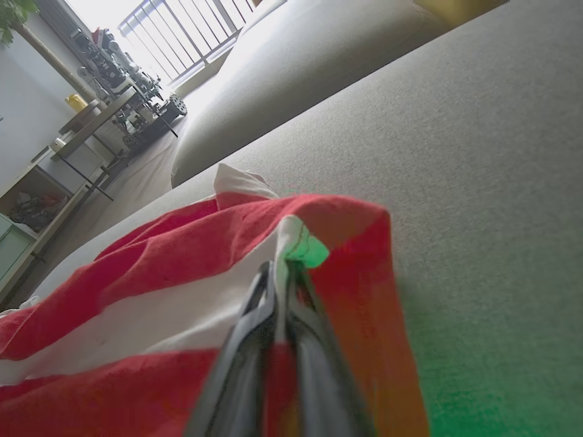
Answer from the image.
Operator: Would you say the spot at [577, 155] or the spot at [179, 101] is farther from the camera?
Robot: the spot at [179, 101]
Operator: The spot at [399, 157] or the spot at [19, 260]: which one is farther away from the camera?
Robot: the spot at [19, 260]
Operator: Which lies at a shorter distance from the camera: the spot at [98, 162] or the spot at [53, 362]?
Robot: the spot at [53, 362]
Operator: how far is the spot at [350, 269] from the spot at [19, 260] in real life
In cm, please.
Robot: 228.6 cm
